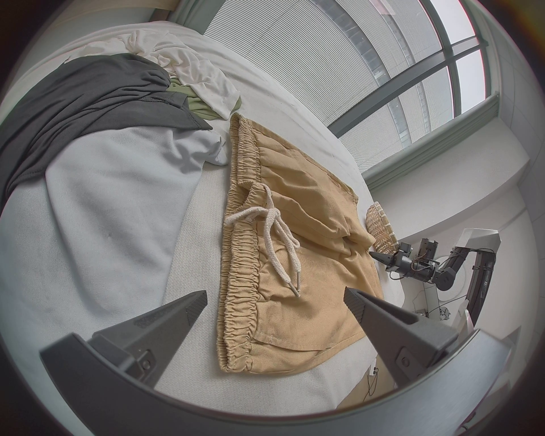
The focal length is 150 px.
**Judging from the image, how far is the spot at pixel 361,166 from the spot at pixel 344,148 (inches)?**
The distance is about 21.2 in.

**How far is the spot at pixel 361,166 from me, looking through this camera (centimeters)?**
Estimated at 157.8 cm.

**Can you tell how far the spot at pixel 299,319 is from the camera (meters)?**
I'd say 0.140 m.

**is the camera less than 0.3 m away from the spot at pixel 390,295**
No

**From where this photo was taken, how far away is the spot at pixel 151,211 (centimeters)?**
Around 9.7 cm.

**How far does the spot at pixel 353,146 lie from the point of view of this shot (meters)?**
Close to 1.336 m.

